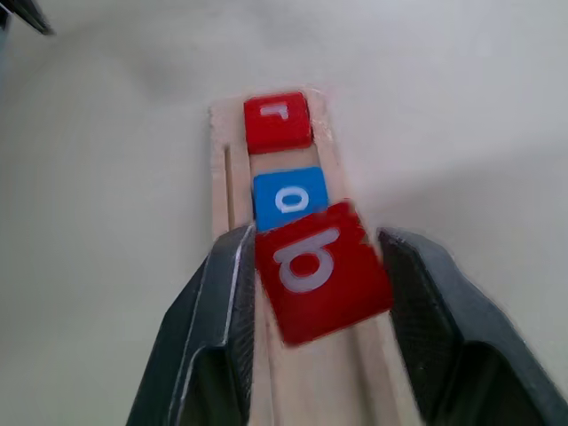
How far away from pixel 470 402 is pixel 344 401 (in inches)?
2.87

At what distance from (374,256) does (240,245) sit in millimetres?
36

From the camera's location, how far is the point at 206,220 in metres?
0.163

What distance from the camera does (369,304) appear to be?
0.287 feet

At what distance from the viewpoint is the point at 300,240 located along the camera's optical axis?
0.321 ft

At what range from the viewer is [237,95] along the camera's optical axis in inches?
7.86

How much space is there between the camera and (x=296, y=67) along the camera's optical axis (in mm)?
208

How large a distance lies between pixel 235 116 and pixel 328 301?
0.124 meters

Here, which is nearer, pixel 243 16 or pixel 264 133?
pixel 264 133

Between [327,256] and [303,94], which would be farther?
[303,94]

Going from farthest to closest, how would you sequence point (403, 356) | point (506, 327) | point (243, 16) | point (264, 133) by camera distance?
point (243, 16)
point (264, 133)
point (403, 356)
point (506, 327)

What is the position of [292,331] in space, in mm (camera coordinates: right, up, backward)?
(3, -31, -92)

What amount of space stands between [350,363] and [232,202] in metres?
0.084

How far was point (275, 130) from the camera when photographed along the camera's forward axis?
16.9 cm

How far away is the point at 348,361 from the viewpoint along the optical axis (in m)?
0.130

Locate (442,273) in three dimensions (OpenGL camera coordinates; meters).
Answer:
(0.032, -0.012, -0.069)

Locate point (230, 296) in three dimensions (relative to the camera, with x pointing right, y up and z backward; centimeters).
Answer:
(-0.9, -1.6, -6.6)

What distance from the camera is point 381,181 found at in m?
0.170

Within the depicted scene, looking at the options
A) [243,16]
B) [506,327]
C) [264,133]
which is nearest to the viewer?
[506,327]

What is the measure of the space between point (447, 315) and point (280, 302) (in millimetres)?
44

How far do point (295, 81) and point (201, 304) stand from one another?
0.553ft

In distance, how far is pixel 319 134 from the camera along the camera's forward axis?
176mm

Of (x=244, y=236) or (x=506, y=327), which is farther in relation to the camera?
(x=244, y=236)
